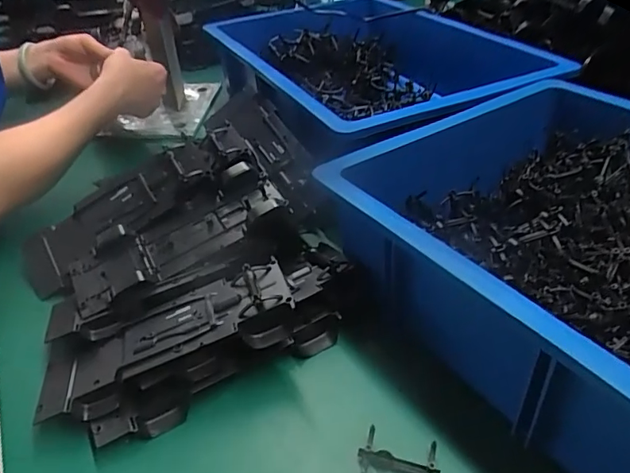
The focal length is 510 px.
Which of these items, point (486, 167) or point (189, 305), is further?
point (486, 167)

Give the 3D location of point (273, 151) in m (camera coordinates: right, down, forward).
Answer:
(-0.042, -0.086, 0.514)

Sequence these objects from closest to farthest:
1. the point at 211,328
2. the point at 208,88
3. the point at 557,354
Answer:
the point at 557,354 → the point at 211,328 → the point at 208,88

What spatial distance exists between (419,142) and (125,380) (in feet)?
1.016

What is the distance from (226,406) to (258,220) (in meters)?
0.154

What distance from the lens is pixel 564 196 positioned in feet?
1.506

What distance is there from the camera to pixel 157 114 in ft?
2.619

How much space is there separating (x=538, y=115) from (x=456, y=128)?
0.112m

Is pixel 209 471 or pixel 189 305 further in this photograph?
pixel 189 305

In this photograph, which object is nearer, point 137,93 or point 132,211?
point 132,211

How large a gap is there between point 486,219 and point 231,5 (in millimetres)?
822

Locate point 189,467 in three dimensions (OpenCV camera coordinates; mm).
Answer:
(-82, 152, 337)

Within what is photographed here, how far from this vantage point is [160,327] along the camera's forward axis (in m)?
0.387

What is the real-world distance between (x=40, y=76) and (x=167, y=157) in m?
0.451

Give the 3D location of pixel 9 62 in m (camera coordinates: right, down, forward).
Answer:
(-0.473, -0.270, 0.783)

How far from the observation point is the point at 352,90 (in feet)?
2.459

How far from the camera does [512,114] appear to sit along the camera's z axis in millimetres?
513

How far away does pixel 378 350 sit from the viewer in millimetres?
415

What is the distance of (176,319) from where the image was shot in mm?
390

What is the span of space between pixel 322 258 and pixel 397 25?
543 millimetres

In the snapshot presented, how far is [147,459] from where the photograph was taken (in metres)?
0.344

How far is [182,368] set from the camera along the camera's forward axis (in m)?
0.362

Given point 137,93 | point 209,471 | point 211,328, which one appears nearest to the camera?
point 209,471
